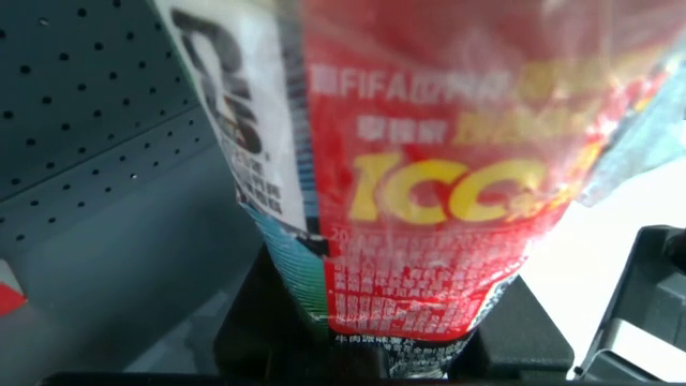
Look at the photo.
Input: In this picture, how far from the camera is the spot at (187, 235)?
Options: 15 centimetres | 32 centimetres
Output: 32 centimetres
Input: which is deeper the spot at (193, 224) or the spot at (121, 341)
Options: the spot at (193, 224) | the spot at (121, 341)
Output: the spot at (193, 224)
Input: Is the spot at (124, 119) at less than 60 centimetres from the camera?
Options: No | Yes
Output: Yes
